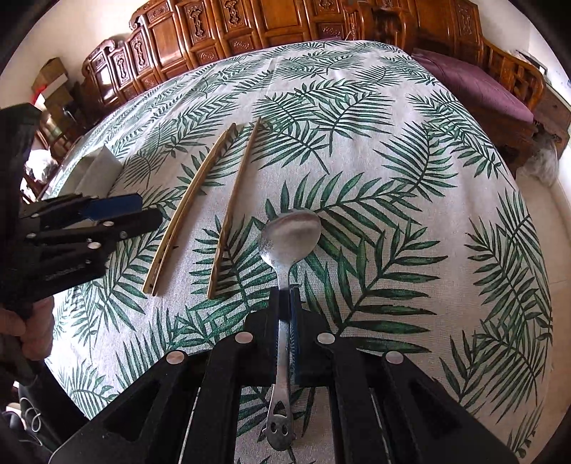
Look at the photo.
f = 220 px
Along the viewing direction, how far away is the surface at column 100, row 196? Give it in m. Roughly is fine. 0.23m
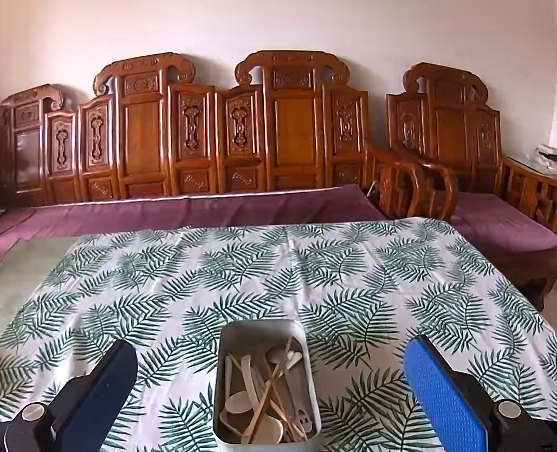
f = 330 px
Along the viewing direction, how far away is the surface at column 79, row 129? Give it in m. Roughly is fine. 1.40m
